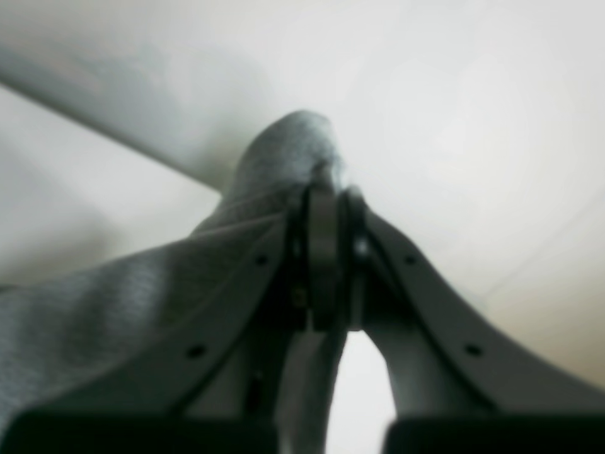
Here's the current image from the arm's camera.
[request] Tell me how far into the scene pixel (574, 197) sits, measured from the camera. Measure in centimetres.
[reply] 51.4
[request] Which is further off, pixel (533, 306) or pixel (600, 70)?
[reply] pixel (533, 306)
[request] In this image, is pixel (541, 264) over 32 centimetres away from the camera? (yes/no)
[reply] Yes.
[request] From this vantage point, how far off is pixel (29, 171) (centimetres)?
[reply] 41.3
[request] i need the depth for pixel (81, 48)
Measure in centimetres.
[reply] 53.7
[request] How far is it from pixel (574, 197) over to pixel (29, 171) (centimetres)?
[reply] 74.7
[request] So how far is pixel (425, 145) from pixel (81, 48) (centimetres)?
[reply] 52.7
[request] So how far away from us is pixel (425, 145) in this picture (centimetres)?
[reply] 51.1
